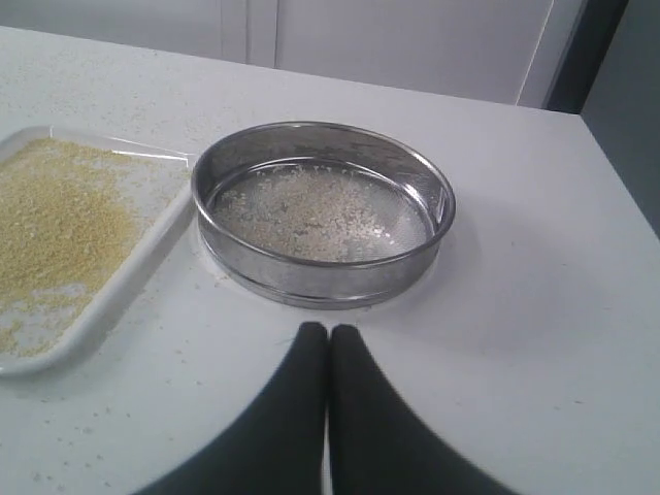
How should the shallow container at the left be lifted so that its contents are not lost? Keep it level and move slowly.
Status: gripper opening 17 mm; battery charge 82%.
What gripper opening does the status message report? 17 mm
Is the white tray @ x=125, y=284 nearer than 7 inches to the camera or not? no
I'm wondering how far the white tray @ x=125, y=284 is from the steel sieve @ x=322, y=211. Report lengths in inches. 6.8
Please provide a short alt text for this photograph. Round metal sieve beside a tray of yellowish grains
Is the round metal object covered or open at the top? It is open at the top.
